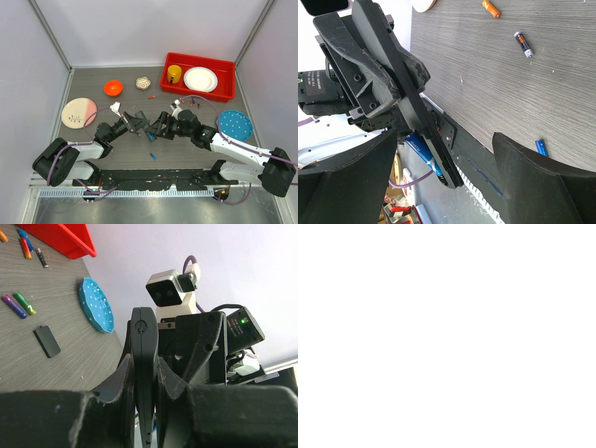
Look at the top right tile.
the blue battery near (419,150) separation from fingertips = 2 cm
